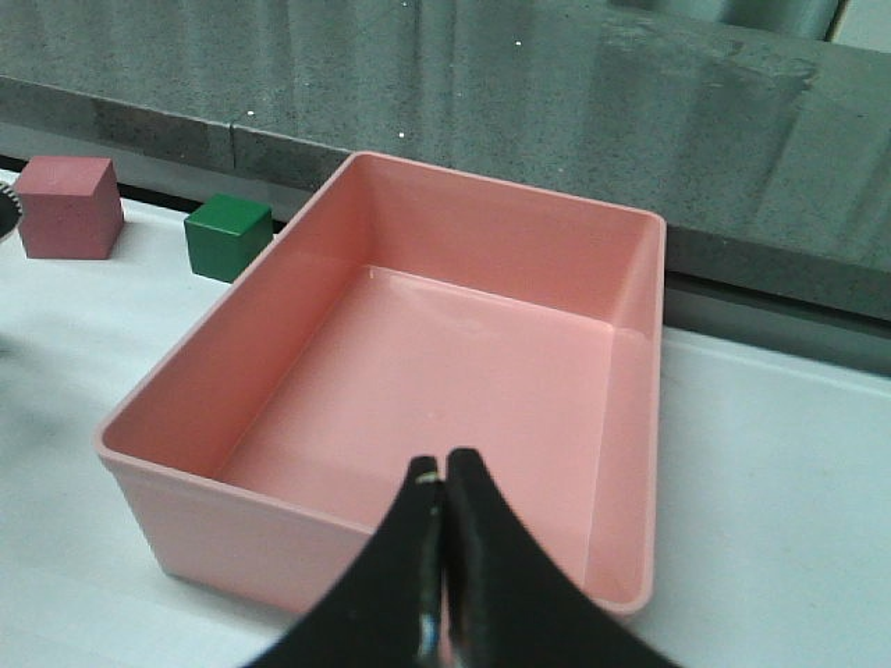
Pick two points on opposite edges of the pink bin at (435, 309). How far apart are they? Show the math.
Real size ~ 25.4 cm
Edge pixels: (148, 375), (657, 394)
Size in the image = sqrt((657 - 148)**2 + (394 - 375)**2) = 509 px
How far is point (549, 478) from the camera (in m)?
0.426
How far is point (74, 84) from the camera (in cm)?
58.0
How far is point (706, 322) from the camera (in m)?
0.562
